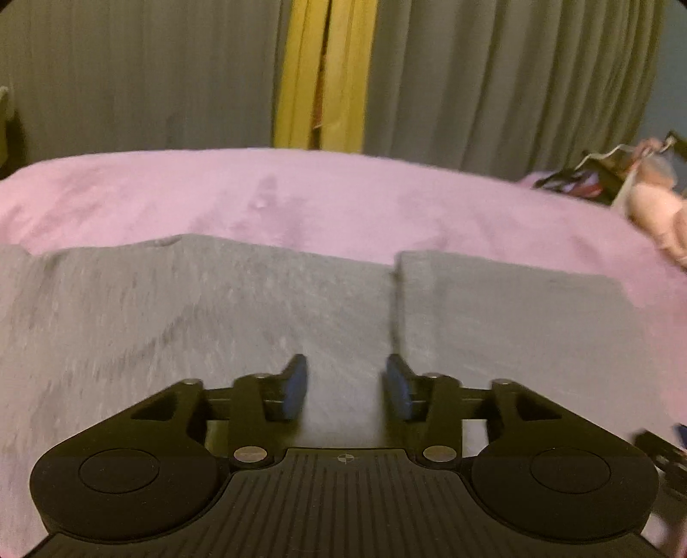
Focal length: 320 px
How far is point column 165, row 328 from where the picture was taken, in m?
Answer:
Roughly 0.175m.
For this photo, is point column 243, row 129 or point column 551, row 255 closer to the camera?
Answer:
Point column 551, row 255 is closest.
Tell me the distance from the camera to point column 288, row 265. Give it in m.
Answer:
The depth is 0.214m.
Compute the norm of the vector from point column 133, row 149 to point column 522, row 325. Give it in m.
Answer:
Close to 1.272m.
What distance separates point column 363, row 287 from the camera, in m?
Answer:
I'd estimate 0.204m.
